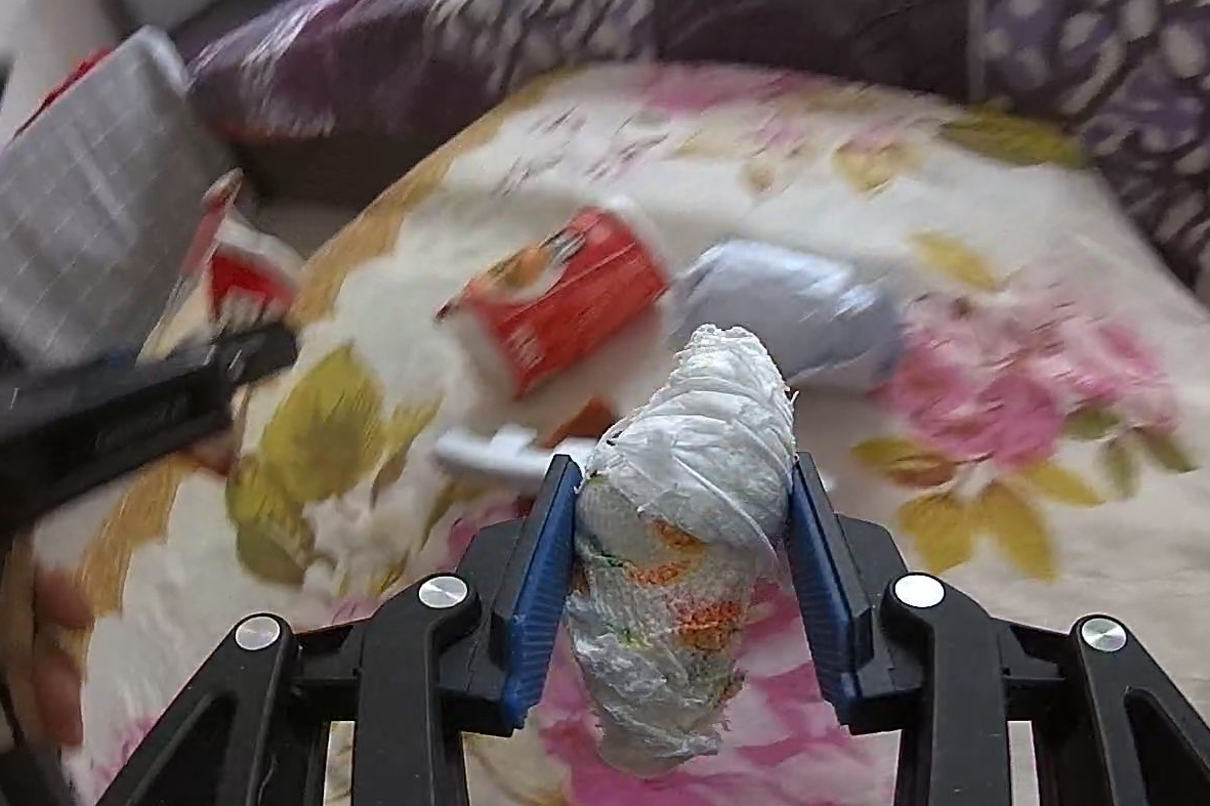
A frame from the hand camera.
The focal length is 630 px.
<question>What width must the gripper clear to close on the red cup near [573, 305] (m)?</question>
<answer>0.056 m.</answer>
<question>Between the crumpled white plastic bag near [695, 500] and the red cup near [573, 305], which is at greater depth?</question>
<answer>The red cup.</answer>
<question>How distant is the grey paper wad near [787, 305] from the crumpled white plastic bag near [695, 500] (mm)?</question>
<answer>138 mm.</answer>
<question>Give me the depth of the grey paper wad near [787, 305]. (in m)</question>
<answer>0.230 m.</answer>
